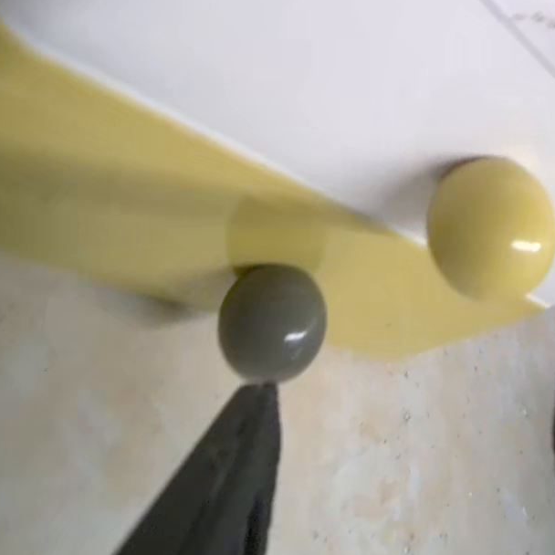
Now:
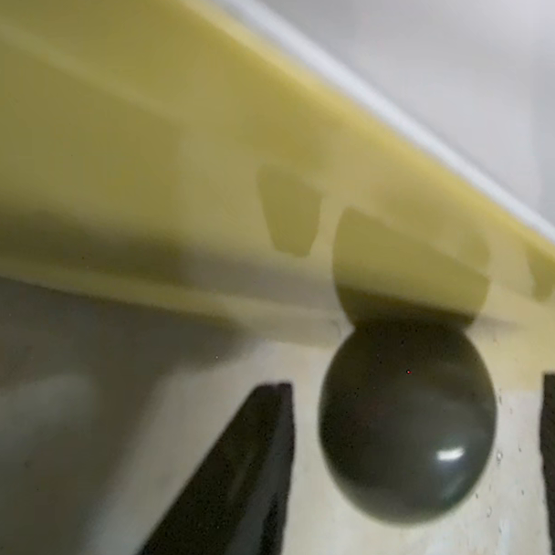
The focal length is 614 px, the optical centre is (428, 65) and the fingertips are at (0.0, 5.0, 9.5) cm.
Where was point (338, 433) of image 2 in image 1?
[227, 333]
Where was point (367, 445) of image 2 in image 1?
[243, 336]
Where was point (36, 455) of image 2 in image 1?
[50, 365]
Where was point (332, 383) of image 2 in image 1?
[225, 306]
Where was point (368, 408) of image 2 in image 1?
[243, 314]
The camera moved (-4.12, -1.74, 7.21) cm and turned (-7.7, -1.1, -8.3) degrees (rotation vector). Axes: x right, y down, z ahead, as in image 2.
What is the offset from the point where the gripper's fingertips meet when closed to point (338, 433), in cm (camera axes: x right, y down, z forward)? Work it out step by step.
Match in image 1: (227, 333)
Lens distortion: small
With the camera's turn undone = (227, 333) rotated by (7.7, 1.1, 8.3) degrees = (220, 210)
Disparity in y = 210 − 433 = -223 px
Pixels from centre = 210 − 65 = 145 px
Depth = (focal length × move down − pixels from centre × move ahead) ÷ disparity = (614 × (-1.74) − 145 × 7.21) ÷ (-223) = (-1068.36 − 1045.45) ÷ (-223) = -2113.81 ÷ (-223) = 9.5 cm
Right of the camera ≈ -1.4 cm
Down from the camera ≈ 5.3 cm
From the fingertips = (right, down, depth) − fingertips = (-1.4, 5.3, 9.5) − (0.0, 5.0, 9.5) = (-1.4, 0.3, 0.0) cm
Between the fingers? yes
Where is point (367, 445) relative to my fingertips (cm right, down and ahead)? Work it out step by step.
Match in image 1: (243, 336)
Lens distortion: small
With the camera's turn undone = (243, 336) rotated by (7.7, 1.1, 8.3) degrees = (234, 215)
Disparity in y = 215 − 445 = -230 px
Pixels from centre = 215 − 65 = 150 px
Depth = (focal length × move down − pixels from centre × move ahead) ÷ disparity = (614 × (-1.74) − 150 × 7.21) ÷ (-230) = (-1068.36 − 1081.5) ÷ (-230) = -2149.86 ÷ (-230) = 9.3 cm
Right of the camera ≈ -0.9 cm
Down from the camera ≈ 5.4 cm
From the fingertips = (right, down, depth) − fingertips = (-0.9, 5.4, 9.3) − (0.0, 5.0, 9.5) = (-0.9, 0.4, -0.2) cm
Between the fingers? yes
